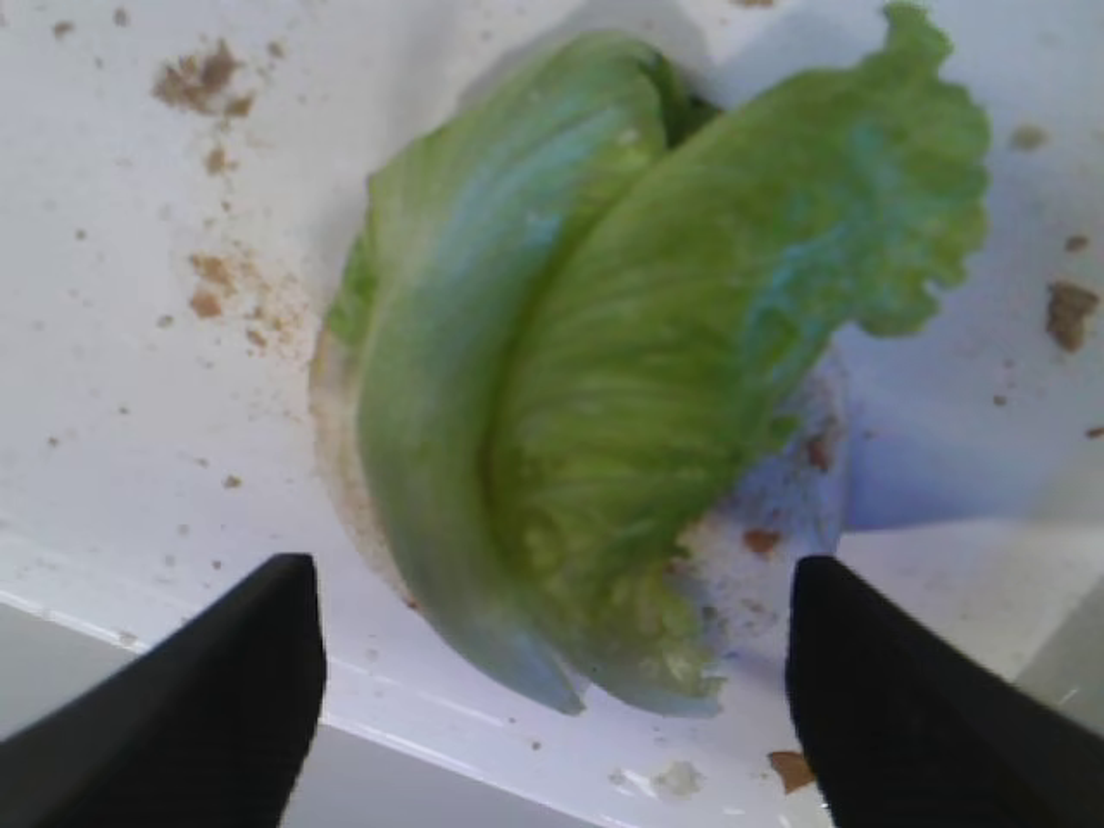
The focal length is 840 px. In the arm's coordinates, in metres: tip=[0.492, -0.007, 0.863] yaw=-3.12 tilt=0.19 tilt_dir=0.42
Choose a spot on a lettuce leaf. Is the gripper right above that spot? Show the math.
Lettuce leaf: pixel (815, 214)
Where the gripper would land: (558, 610)
Gap right in the picture ≈ 0.027 m
Gap up in the picture ≈ 0.057 m
Picture right, in the arm's axes = (cos(yaw), sin(yaw)) = (cos(-3.12), sin(-3.12)) = (-1.000, -0.022)
Picture up, in the arm's axes = (-sin(yaw), cos(yaw)) = (0.022, -1.000)
Move = gap right × picture right + gap up × picture up = 0.027 × (-1.000, -0.022) + 0.057 × (0.022, -1.000) = (-0.026, -0.058) m
Target = tip + move = (0.492, -0.007) + (-0.026, -0.058) = (0.466, -0.065) m
Length of the move = √((-0.026)² + (-0.058)²) = 0.064 m
Lined up (within 0.02 m)? 0.064 ≥ 0.02, so no
